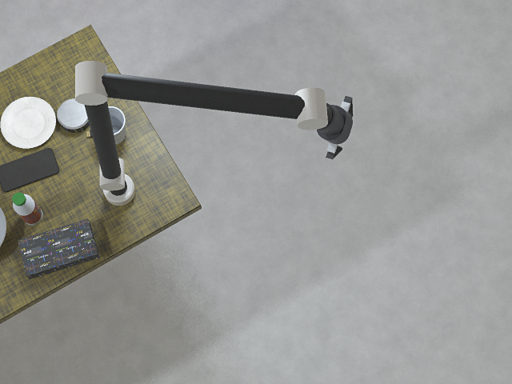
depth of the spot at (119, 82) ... 1.74 m
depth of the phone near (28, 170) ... 2.39 m
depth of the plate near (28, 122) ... 2.43 m
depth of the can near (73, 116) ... 2.41 m
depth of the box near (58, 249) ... 2.30 m
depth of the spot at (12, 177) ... 2.39 m
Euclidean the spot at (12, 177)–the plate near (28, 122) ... 0.15 m
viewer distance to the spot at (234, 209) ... 3.27 m
